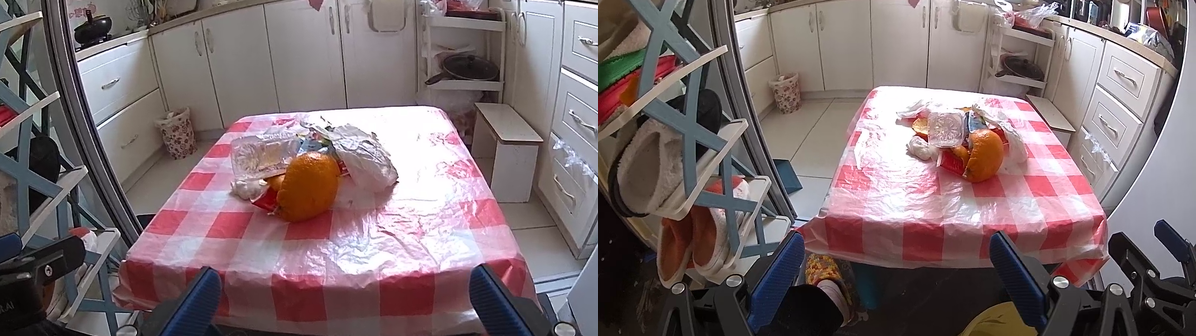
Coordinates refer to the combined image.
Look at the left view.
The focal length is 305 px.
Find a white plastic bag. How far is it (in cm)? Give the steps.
Pixel: (367, 155)
Endpoints: (342, 125), (386, 189)
Apparent size = √((386 − 342)² + (189 − 125)²) = 78 px
Actual size ≈ 11.4 cm
Depth = focal length × actual size ÷ apparent size = 305 × 11.4 ÷ 78 = 44.6 cm
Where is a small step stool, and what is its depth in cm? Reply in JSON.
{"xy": [507, 150], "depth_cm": 90.9}
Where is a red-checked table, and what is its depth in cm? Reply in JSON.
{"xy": [393, 248], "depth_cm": 32.4}
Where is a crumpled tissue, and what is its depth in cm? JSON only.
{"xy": [244, 189], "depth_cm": 43.8}
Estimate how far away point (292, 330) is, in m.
0.298
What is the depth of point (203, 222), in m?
0.393
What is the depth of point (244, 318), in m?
0.301
